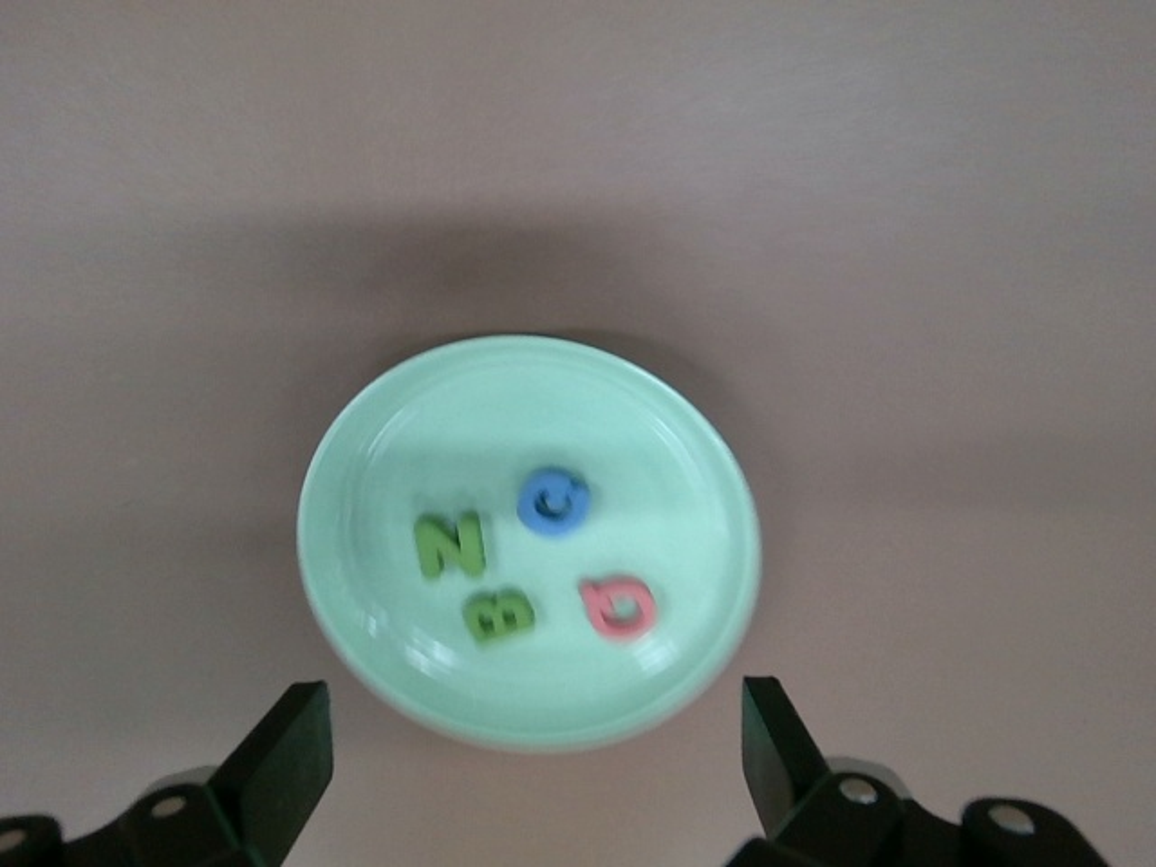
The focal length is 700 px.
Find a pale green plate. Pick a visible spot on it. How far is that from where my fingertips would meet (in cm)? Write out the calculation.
Where the fingertips would meet: at (536, 690), depth ~ 16.4 cm
Pale green plate: at (443, 441), depth ~ 30.8 cm
Ahead = object depth - fingertip depth = 30.8 - 16.4 = 14.4 cm
Right of the fingertips ~ -5.0 cm
Down from the fingertips ~ -5.7 cm
Total distance = sqrt(ahead**2 + right**2 + down**2) = sqrt(14.4**2 + (-5.0)**2 + (-5.7)**2) = 16.3 cm
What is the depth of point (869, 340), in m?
0.288
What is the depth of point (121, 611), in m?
0.351
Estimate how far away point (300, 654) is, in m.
0.354
